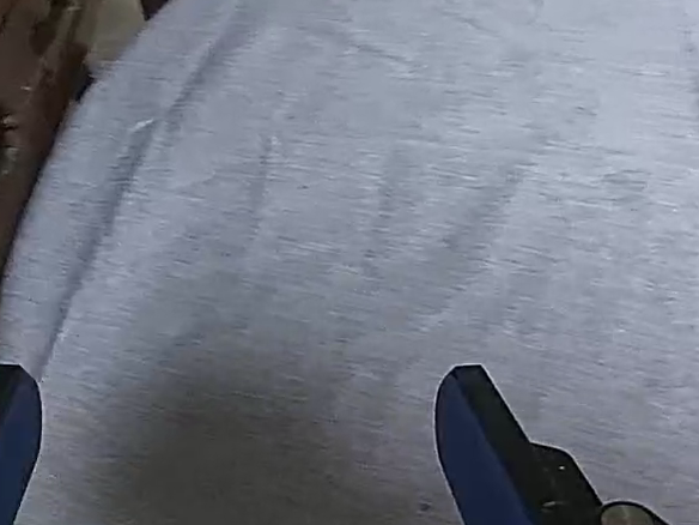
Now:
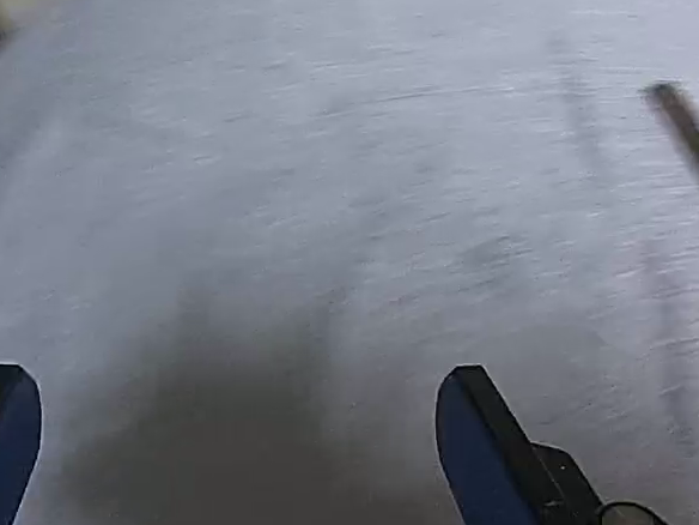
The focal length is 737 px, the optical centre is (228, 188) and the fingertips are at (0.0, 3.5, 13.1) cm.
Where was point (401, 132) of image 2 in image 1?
[561, 84]
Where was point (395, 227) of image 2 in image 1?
[550, 147]
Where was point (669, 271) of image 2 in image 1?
out of view
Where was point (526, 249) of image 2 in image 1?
[646, 184]
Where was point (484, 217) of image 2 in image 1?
[618, 155]
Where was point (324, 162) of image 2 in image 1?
[499, 94]
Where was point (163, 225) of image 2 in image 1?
[365, 116]
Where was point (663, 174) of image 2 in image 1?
out of view
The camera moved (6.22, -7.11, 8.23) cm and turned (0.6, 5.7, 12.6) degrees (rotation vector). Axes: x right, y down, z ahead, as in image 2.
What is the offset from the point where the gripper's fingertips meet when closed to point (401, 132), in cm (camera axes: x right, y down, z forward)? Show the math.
In image 1: (561, 84)
Lens distortion: too large to triangulate
Depth by eye ~ 36.5 cm
Right of the camera = (x - centre x) * depth / focal length = (401 - 228) * 36.5 / 737 = 8.6 cm
Down from the camera = (y - centre y) * depth / focal length = (132 - 188) * 36.5 / 737 = -2.8 cm
Offset = (right, down, depth) - fingertips = (8.6, -2.8, 36.5) - (0.0, 3.5, 13.1) = (8.6, -6.3, 23.4) cm
Would closing now pinch that exact spot? no
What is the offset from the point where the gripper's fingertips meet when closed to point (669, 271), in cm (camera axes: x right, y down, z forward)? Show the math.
In image 1: out of view, so can't triangulate
Depth by eye ~ 27.2 cm
Right of the camera ~ 18.8 cm
Down from the camera ~ 3.5 cm
Offset = (right, down, depth) - fingertips = (18.8, 3.5, 27.2) - (0.0, 3.5, 13.1) = (18.8, 0.0, 14.1) cm
Would closing now pinch that exact spot? no
